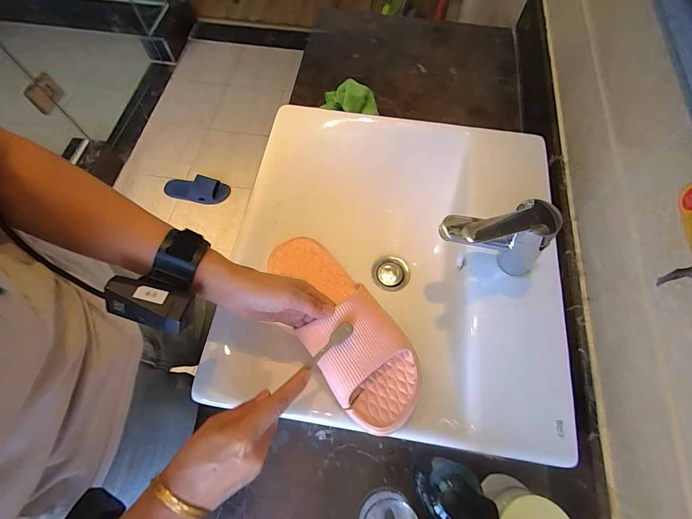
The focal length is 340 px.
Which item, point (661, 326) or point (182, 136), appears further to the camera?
point (182, 136)

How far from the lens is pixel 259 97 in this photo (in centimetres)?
159.6

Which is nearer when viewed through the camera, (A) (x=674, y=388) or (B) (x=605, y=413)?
(A) (x=674, y=388)

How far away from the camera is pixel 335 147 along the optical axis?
57.5 cm

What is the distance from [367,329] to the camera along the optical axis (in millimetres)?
360

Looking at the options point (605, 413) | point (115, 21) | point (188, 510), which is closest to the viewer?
point (188, 510)

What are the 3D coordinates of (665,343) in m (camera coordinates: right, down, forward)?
(0.320, 0.084, 0.339)

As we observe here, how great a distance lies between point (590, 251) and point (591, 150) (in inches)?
6.07

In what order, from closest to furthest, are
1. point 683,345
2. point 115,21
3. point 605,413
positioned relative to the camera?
1. point 683,345
2. point 605,413
3. point 115,21

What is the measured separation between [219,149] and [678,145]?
1501 mm

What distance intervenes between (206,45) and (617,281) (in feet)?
6.596

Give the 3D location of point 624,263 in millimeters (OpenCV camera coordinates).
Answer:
(338, 5, 409)

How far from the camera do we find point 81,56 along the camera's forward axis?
64.98 inches

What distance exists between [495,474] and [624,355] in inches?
8.76

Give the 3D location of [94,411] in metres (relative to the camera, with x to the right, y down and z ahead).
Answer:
(-0.220, 0.133, 0.295)

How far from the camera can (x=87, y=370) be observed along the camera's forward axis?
0.292 metres

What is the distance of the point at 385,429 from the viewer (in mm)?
348

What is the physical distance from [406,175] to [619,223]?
0.995 ft

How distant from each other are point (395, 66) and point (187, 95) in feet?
4.082

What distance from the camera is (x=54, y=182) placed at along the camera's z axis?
0.272 m

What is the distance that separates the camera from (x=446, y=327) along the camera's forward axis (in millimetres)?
483

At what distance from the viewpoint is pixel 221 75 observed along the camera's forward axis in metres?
1.614

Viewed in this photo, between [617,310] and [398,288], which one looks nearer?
[617,310]
